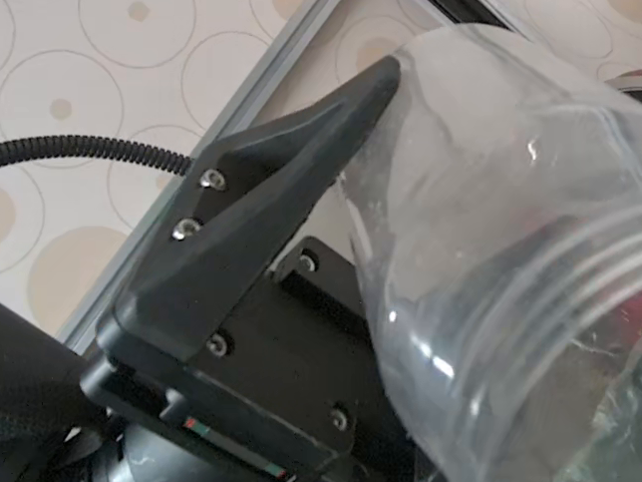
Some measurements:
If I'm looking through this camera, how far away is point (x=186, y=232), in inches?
7.0 in
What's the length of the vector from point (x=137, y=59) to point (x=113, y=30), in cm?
3.2 cm
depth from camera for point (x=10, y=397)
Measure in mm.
228 mm
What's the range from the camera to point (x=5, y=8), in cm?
65.3 cm
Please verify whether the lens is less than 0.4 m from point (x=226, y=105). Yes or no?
No
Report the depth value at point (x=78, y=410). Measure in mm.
239 mm
